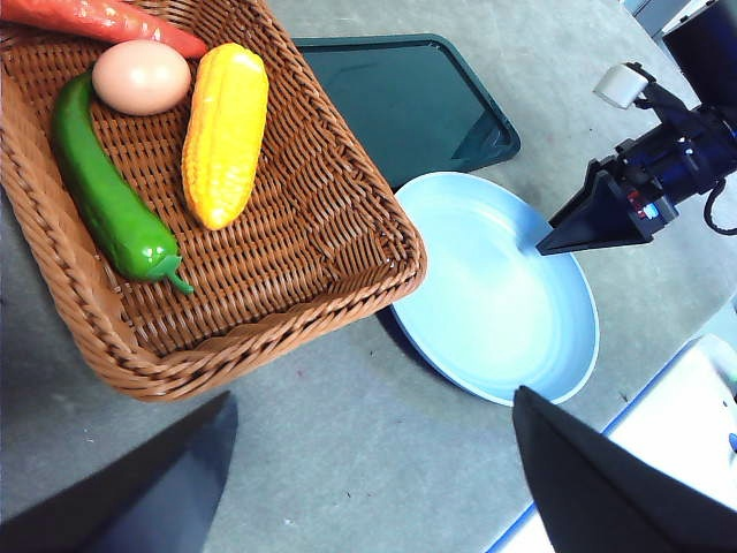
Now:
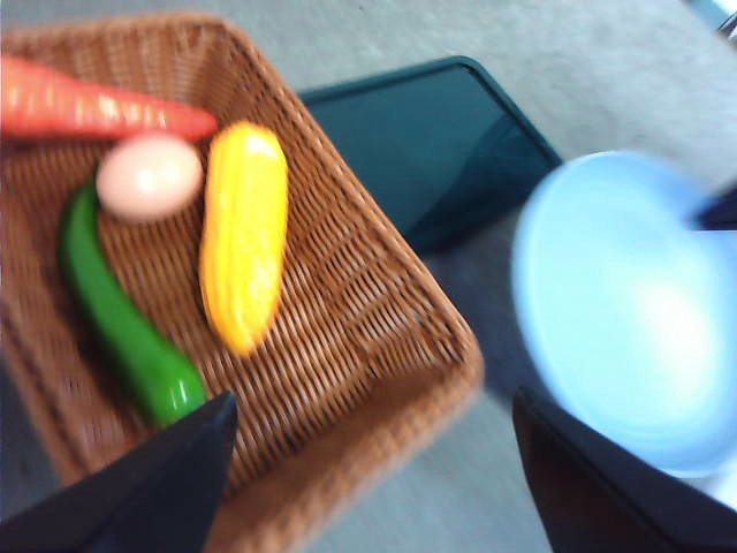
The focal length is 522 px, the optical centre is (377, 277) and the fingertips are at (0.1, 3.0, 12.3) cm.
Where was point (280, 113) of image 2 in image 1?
[266, 38]
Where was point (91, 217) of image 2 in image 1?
[86, 100]
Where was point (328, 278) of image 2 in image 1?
[297, 189]
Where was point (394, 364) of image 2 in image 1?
[350, 265]
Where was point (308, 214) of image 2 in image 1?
[283, 131]
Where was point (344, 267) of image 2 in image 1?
[313, 180]
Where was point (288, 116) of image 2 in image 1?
[272, 41]
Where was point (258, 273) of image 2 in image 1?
[236, 162]
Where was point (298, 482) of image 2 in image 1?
[257, 331]
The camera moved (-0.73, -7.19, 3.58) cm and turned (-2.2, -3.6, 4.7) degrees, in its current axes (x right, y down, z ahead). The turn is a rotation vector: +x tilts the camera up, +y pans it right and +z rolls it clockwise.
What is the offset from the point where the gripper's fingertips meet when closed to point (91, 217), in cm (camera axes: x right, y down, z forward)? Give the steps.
Match in image 1: (86, 100)
Lens distortion: small
Corrected for the turn = (86, 100) rotated by (2.2, 3.6, -4.7) degrees = (110, 106)
Disparity in y = 106 - 217 = -111 px
Pixels from centre = 106 - 277 = -171 px
Depth = (focal length * move down - pixels from centre * move ahead) / disparity = (522 * (-7.19) - (-171) * 3.58) / (-111) = (-3753.18 - (-612.18)) / (-111) = -3141 / (-111) = 28.3 cm
Right of the camera = (x - centre x) * depth / focal length = (91 - 377) * 28.3 / 522 = -15.5 cm
Down from the camera = (y - centre y) * depth / focal length = (217 - 277) * 28.3 / 522 = -3.3 cm
From the fingertips = (right, down, depth) - fingertips = (-15.5, -3.3, 28.3) - (0.1, 3.0, 12.3) = (-15.6, -6.3, 16.0) cm
If I closed now, would that point be between the fingertips? no
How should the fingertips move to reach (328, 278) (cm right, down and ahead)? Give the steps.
Match in image 1: (297, 189)
Lens distortion: small
Corrected for the turn = (297, 189) rotated by (2.2, 3.6, -4.7) degrees = (322, 175)
Disparity in y = 175 - 278 = -103 px
Pixels from centre = 175 - 277 = -102 px
Depth = (focal length * move down - pixels from centre * move ahead) / disparity = (522 * (-7.19) - (-102) * 3.58) / (-103) = (-3753.18 - (-365.16)) / (-103) = -3388.02 / (-103) = 32.9 cm
Right of the camera = (x - centre x) * depth / focal length = (328 - 377) * 32.9 / 522 = -3.1 cm
Down from the camera = (y - centre y) * depth / focal length = (278 - 277) * 32.9 / 522 = 0.1 cm
From the fingertips = (right, down, depth) - fingertips = (-3.1, 0.1, 32.9) - (0.1, 3.0, 12.3) = (-3.2, -2.9, 20.6) cm
If I closed now, would that point be between the fingertips? no
